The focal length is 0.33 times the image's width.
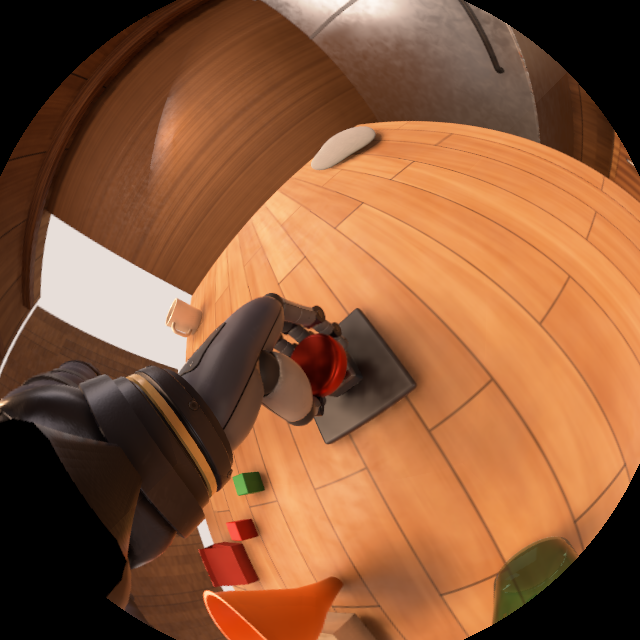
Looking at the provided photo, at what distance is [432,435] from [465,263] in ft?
0.56

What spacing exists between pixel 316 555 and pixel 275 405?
235 millimetres

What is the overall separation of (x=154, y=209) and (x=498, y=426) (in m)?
2.61

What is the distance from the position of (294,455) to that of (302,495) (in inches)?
2.07

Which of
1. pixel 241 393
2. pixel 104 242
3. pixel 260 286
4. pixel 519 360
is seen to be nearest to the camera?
pixel 241 393

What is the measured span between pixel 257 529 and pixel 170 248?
8.326 ft

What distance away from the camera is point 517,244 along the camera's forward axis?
0.14 metres

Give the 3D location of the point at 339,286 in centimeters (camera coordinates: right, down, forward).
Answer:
(2.6, -4.5, 27.8)

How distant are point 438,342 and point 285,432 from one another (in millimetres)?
205

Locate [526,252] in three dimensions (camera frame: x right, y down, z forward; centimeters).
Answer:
(21.4, -7.0, 13.6)

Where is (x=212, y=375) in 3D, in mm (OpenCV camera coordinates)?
(-42, 22, 73)

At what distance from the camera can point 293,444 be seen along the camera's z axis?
22.3 centimetres

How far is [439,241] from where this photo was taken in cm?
20.8

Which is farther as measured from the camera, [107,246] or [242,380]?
[107,246]

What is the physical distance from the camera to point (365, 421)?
0.581 feet

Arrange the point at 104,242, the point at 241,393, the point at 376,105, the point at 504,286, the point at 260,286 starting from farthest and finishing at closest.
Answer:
the point at 104,242, the point at 376,105, the point at 260,286, the point at 504,286, the point at 241,393

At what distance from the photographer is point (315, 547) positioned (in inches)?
5.58

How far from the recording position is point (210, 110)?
3.510ft

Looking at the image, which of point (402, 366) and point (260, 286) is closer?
point (402, 366)

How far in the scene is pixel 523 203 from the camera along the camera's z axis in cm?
14.4

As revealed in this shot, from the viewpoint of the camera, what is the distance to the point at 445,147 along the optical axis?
0.25 m

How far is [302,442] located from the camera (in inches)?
8.57

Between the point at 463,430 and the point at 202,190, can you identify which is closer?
the point at 463,430
